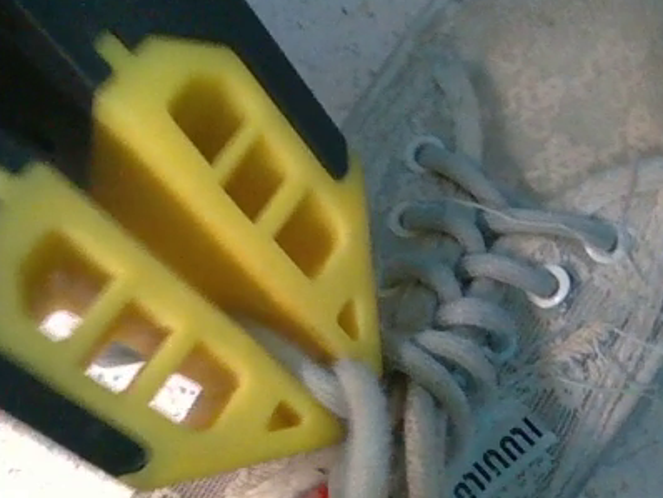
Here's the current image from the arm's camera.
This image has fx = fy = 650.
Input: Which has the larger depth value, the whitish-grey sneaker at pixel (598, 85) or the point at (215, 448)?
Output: the whitish-grey sneaker at pixel (598, 85)
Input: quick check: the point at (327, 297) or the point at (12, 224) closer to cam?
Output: the point at (12, 224)
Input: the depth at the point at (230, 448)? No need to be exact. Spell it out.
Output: eighty-eight millimetres
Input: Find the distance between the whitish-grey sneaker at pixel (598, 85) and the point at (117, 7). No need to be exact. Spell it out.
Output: one hundred ten millimetres
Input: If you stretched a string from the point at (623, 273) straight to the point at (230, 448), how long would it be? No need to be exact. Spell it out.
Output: eighty-nine millimetres
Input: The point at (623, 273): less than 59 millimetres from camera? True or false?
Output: false
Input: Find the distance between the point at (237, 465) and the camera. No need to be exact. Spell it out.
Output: eighty-nine millimetres
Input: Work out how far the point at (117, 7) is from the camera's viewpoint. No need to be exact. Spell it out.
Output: eighty-two millimetres
